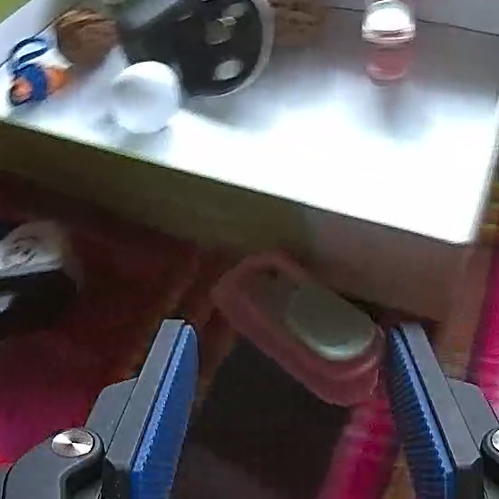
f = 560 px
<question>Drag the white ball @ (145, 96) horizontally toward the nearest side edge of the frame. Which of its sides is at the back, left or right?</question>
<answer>right</answer>
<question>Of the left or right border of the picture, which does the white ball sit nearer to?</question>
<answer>left</answer>
